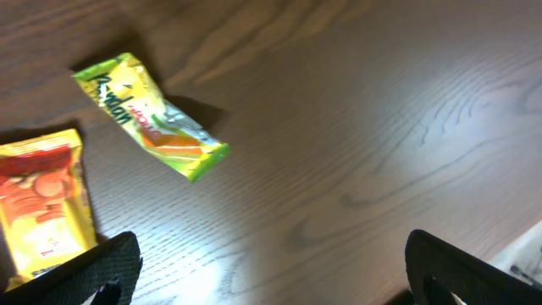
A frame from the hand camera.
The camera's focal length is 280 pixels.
1. Is the green packet at [152, 127] or is the spot at [91, 280] the farther one from the camera?
The green packet at [152, 127]
2. Could you check which is nearer to the camera, the spot at [332, 75] or the spot at [19, 202]?
The spot at [19, 202]
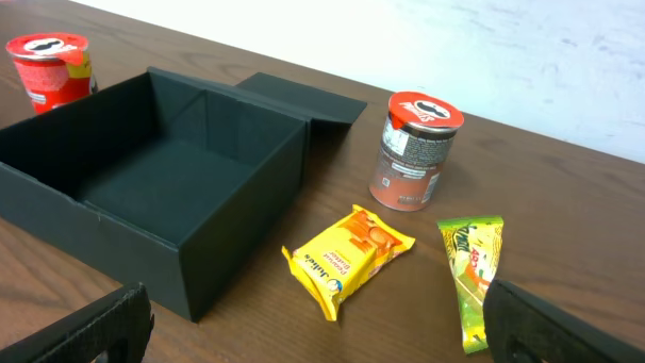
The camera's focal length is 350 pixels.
3. Is the spot at [459, 93] or is the yellow packet at [347, 256] the farther one from the camera?
The spot at [459, 93]
4. Could you check which is nearer to the camera, the spot at [546, 179] or the spot at [506, 71]?
The spot at [546, 179]
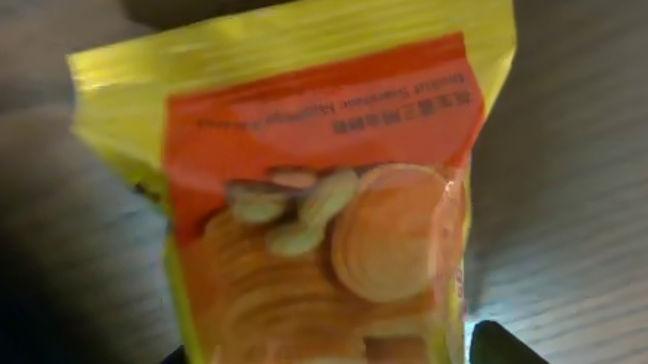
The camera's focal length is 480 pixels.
5. Is the spot at [322, 65] or is the spot at [12, 354] the farther one from the camera?
The spot at [12, 354]
6. Could you check which is nearer to the camera, the spot at [274, 336] or the spot at [579, 170]?
The spot at [274, 336]
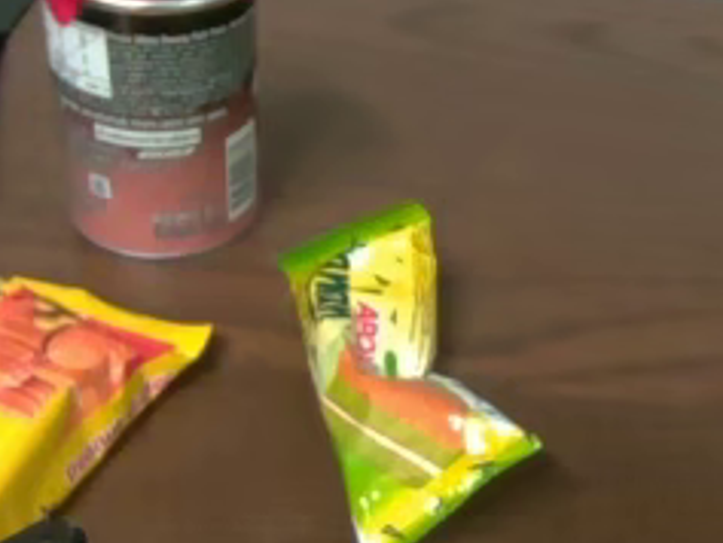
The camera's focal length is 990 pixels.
7. Is the spot at [422, 453] or is the spot at [71, 44] the farther one from the camera?
The spot at [71, 44]
8. Could you check which is nearer to the camera, the spot at [507, 520] or the spot at [99, 154]?
The spot at [507, 520]
